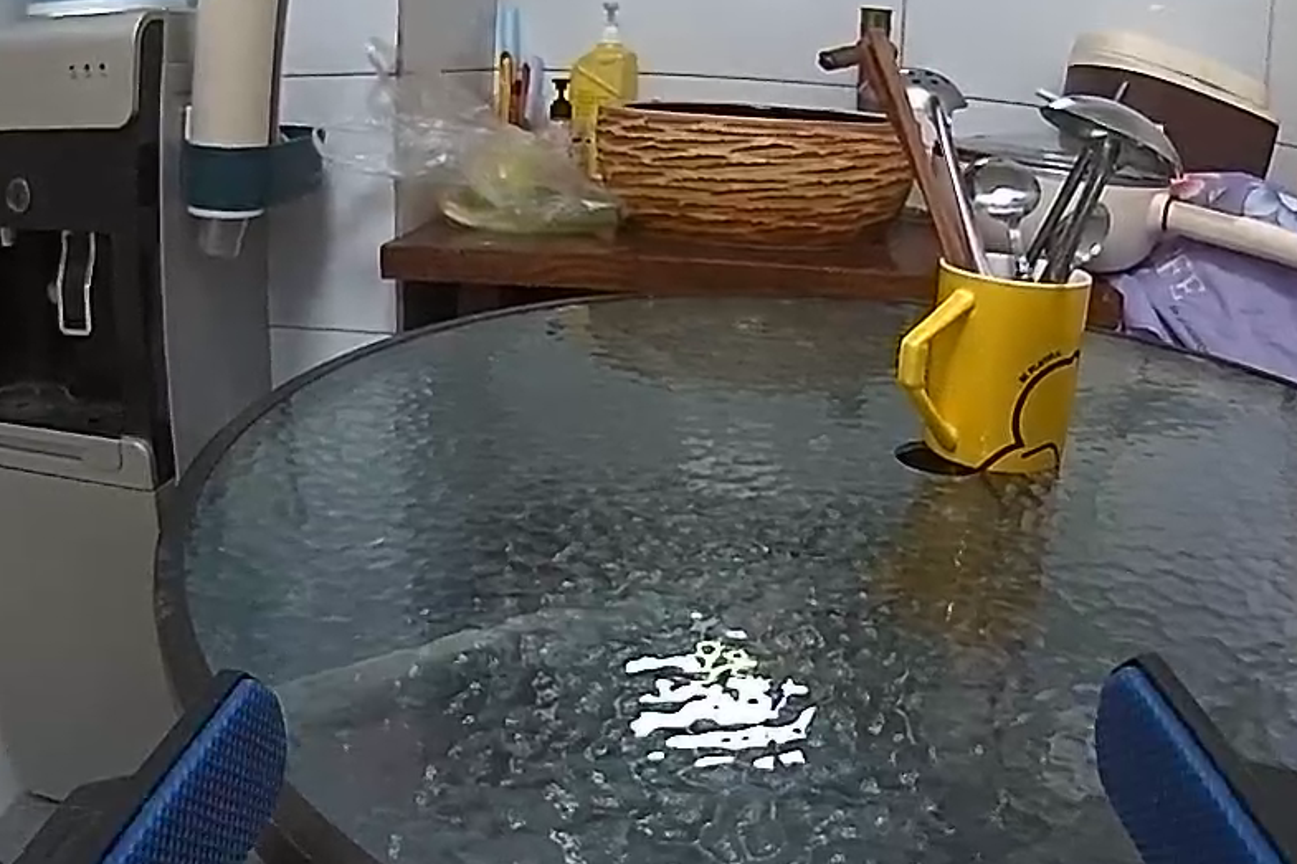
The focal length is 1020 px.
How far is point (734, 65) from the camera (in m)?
1.411
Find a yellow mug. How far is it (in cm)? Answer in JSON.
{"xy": [997, 369], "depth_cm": 50.5}
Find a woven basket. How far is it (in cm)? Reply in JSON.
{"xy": [757, 167], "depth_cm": 102.8}
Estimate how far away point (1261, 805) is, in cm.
7.9
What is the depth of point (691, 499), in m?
0.476
